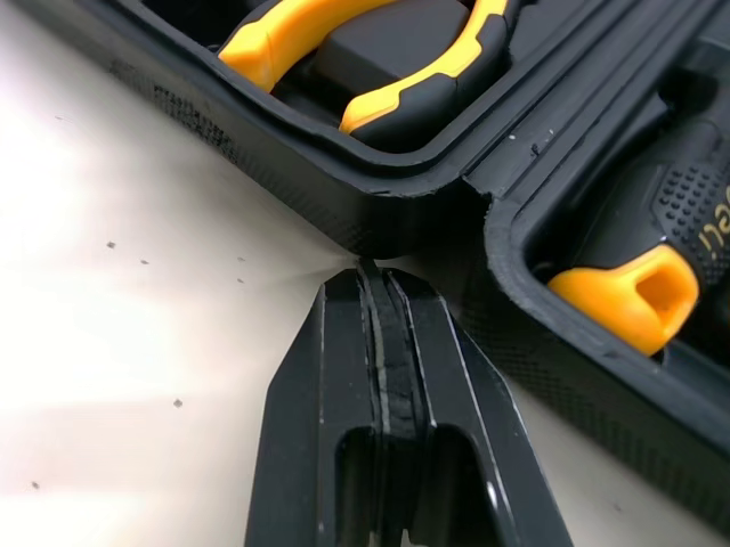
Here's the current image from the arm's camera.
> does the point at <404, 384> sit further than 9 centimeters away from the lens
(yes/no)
No
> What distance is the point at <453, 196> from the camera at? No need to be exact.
8 centimeters
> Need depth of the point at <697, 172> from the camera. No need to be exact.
8 centimeters
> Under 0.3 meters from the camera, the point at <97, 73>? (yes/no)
Yes
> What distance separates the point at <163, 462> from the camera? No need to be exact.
8 centimeters
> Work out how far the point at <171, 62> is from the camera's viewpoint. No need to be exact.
8 centimeters
